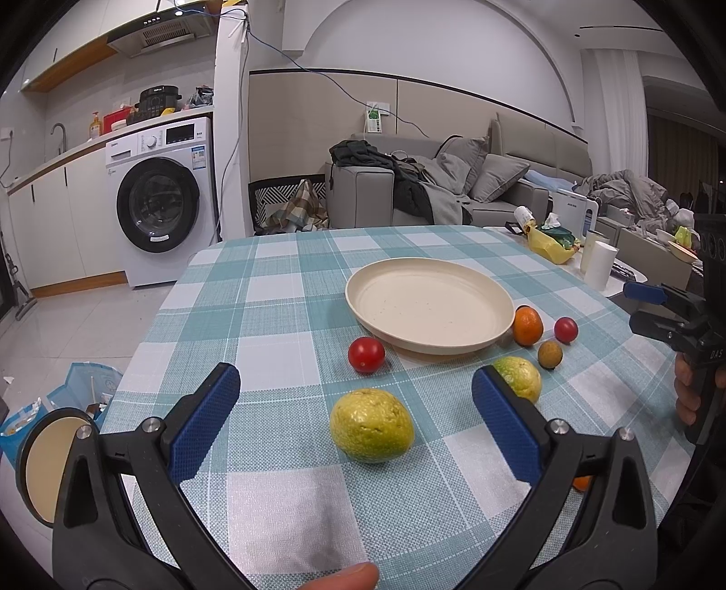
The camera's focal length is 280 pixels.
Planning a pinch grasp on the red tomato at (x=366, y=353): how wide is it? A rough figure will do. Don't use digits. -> Three centimetres.
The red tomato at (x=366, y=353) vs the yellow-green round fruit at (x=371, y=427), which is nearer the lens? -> The yellow-green round fruit.
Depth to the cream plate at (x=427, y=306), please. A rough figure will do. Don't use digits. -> Thirty-four centimetres.
